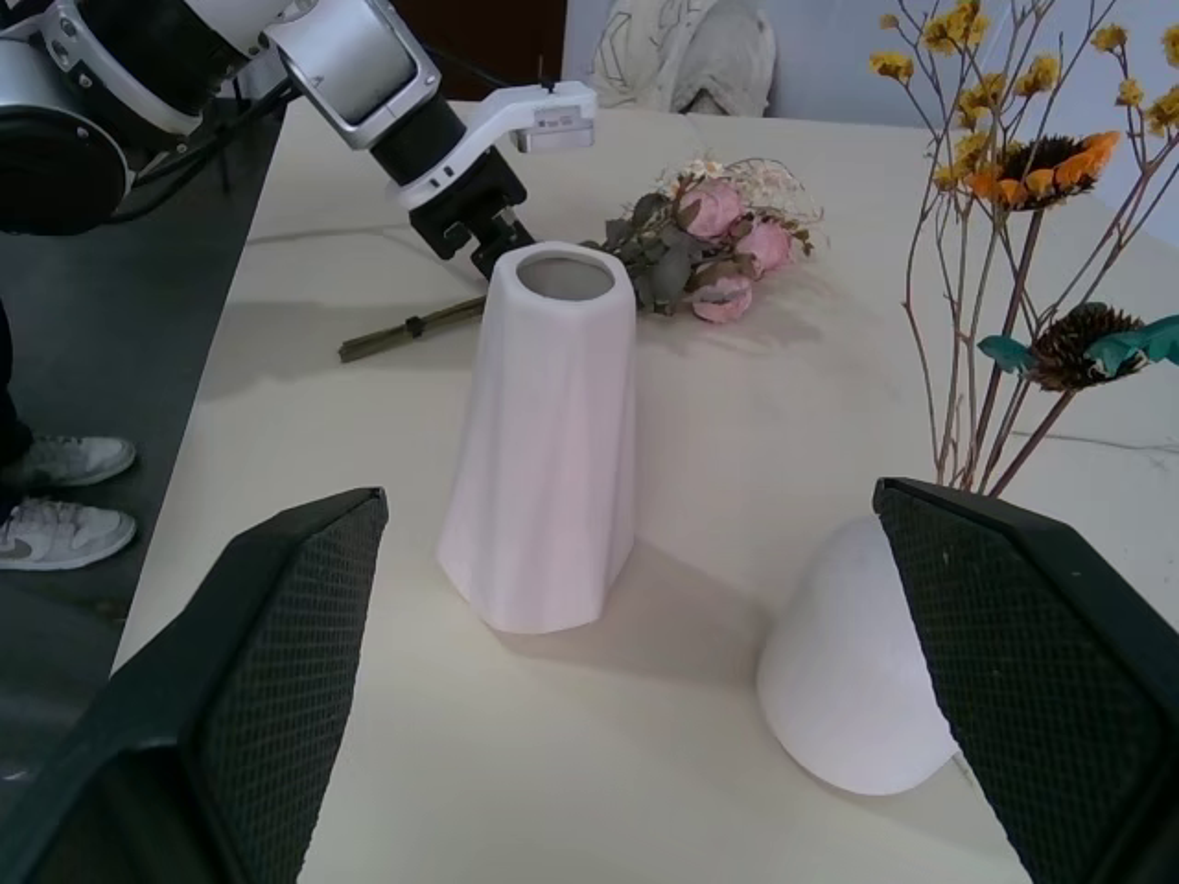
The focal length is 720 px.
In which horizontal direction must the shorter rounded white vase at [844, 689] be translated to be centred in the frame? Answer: left
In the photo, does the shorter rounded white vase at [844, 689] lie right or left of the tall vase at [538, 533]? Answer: right
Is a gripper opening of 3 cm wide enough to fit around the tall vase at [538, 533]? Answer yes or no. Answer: no
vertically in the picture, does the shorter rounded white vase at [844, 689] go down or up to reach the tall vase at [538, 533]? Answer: up
